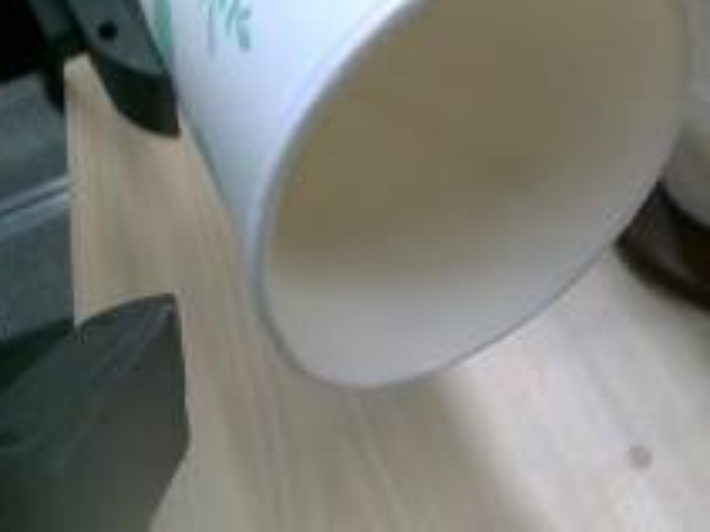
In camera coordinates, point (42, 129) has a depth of 1.50 m.
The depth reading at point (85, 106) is 0.35 m.
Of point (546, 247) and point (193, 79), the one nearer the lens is point (193, 79).
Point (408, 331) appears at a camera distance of 0.12 m.
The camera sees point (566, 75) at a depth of 0.11 m.
